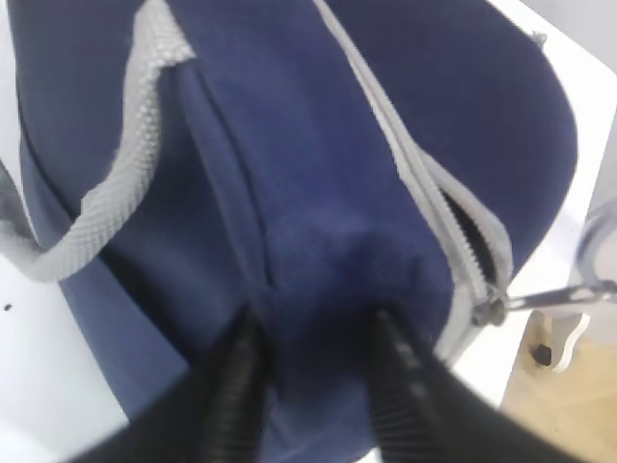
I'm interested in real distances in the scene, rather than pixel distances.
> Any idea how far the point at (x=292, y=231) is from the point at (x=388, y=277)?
2.5 cm
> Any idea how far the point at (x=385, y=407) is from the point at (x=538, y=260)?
38.3 cm
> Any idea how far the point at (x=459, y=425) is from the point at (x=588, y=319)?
151.0 cm
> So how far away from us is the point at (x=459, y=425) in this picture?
6.9 cm
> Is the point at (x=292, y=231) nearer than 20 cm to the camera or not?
yes
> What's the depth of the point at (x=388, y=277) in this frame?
10.3 cm
